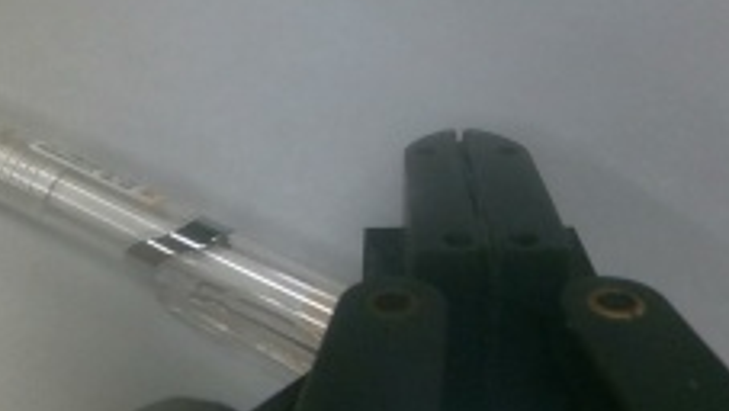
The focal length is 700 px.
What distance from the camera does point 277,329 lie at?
0.360 feet

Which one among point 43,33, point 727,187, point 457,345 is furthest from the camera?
point 43,33

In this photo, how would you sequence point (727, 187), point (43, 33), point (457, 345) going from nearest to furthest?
point (457, 345) < point (727, 187) < point (43, 33)

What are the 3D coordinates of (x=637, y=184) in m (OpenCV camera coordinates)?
(0.044, -0.003, 0.111)

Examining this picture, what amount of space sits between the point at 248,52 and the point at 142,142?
2.4 centimetres

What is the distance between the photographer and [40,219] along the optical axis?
4.66 inches

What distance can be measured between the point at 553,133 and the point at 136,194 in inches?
2.73

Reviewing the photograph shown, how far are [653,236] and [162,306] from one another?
7.9 centimetres

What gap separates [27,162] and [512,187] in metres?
0.079

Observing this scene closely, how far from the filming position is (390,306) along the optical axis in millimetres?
71

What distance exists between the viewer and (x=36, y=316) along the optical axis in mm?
116

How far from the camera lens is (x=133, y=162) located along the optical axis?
122 millimetres

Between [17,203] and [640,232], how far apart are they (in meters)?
0.101

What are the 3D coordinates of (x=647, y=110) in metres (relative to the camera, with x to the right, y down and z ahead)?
(0.048, -0.016, 0.114)

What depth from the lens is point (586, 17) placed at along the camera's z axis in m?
0.120

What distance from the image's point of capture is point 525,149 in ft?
0.350

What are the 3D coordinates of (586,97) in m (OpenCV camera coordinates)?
(0.038, -0.018, 0.116)

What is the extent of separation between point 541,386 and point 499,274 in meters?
0.013

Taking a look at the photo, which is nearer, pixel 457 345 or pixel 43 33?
pixel 457 345

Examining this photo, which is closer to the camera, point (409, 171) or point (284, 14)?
point (409, 171)

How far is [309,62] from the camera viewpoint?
0.124 meters

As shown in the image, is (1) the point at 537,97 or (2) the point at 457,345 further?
(1) the point at 537,97

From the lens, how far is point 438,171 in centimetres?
8.9
